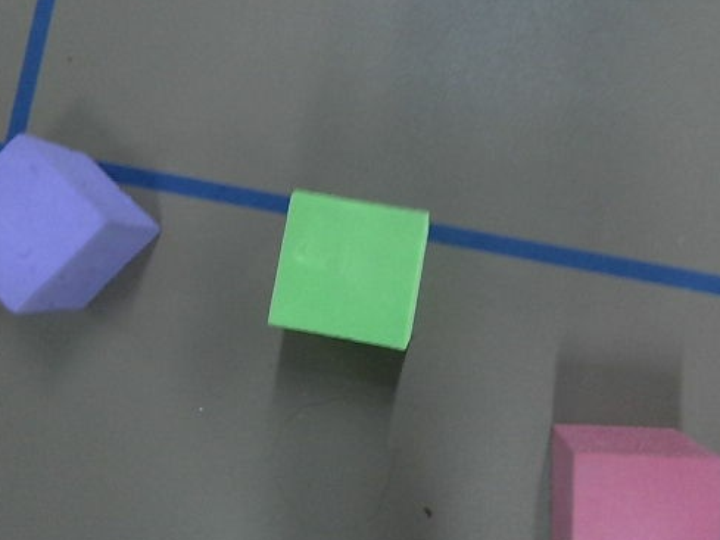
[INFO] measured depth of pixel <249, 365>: 0.32 metres.
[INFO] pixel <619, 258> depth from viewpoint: 0.30 metres.
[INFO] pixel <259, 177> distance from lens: 0.31 metres.
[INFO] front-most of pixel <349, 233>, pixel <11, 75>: Pixel <349, 233>.
